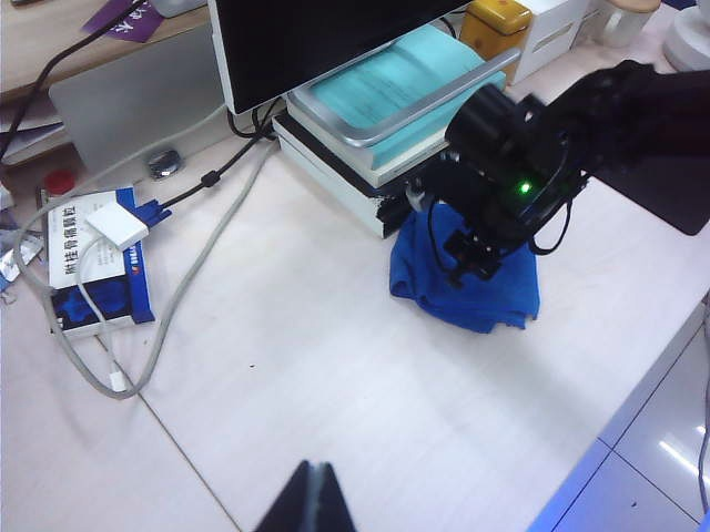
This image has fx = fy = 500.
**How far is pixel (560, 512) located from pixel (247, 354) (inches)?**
40.2

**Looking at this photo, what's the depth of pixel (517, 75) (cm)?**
83.2

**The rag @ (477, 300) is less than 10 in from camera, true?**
no

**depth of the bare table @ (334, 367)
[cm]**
53.4

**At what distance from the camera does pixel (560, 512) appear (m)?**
1.207

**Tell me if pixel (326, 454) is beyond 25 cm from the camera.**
yes

